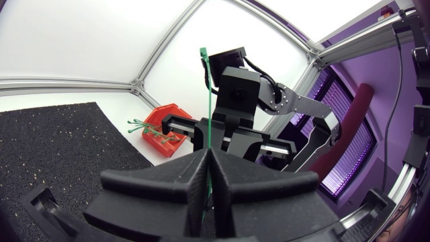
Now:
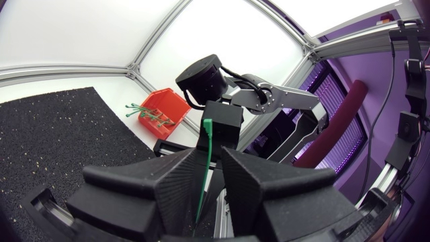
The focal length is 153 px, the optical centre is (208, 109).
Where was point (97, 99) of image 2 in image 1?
[100, 115]
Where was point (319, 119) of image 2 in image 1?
[332, 129]
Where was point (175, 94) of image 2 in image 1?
[179, 110]
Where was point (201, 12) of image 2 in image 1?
[203, 25]
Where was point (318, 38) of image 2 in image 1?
[322, 43]
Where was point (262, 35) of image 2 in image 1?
[265, 45]
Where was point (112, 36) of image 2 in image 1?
[114, 51]
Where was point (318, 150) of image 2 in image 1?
[328, 158]
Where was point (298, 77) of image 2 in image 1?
[304, 86]
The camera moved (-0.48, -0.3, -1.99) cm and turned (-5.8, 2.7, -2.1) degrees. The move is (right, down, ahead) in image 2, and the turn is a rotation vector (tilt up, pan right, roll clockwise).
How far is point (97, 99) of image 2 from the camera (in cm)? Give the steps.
Same point in image 1: (100, 115)
Lens distortion: too large to triangulate
Estimated depth ≈ 41.0 cm
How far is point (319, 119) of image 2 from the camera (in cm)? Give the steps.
Same point in image 1: (332, 129)
Lens distortion: too large to triangulate
Estimated depth ≈ 32.6 cm
